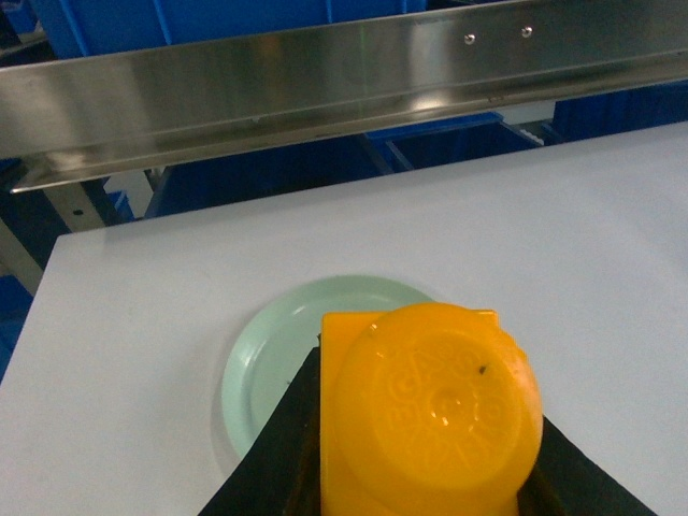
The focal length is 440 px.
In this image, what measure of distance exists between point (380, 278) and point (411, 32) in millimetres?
223

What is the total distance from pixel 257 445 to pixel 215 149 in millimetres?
396

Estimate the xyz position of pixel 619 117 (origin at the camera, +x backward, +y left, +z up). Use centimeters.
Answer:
(-84.9, -52.4, 29.8)

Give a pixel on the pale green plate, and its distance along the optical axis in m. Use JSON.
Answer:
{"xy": [289, 356], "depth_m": 0.335}

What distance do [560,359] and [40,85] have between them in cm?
46.6

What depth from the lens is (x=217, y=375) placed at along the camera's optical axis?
0.331 m

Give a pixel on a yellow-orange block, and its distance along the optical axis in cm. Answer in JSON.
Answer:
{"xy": [430, 409], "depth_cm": 6.0}

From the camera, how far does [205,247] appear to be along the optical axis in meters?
0.440

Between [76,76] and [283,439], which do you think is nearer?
[283,439]

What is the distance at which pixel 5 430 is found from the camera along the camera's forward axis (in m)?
0.315

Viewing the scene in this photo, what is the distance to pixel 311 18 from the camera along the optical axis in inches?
14.44

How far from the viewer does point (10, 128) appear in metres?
0.366

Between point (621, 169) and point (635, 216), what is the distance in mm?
88

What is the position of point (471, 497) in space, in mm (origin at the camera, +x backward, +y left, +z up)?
(-59, -16, -31)

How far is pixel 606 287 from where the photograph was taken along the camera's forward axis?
1.233 feet

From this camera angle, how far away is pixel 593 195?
0.467 meters

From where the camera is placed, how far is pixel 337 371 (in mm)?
78

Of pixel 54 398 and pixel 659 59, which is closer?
pixel 54 398
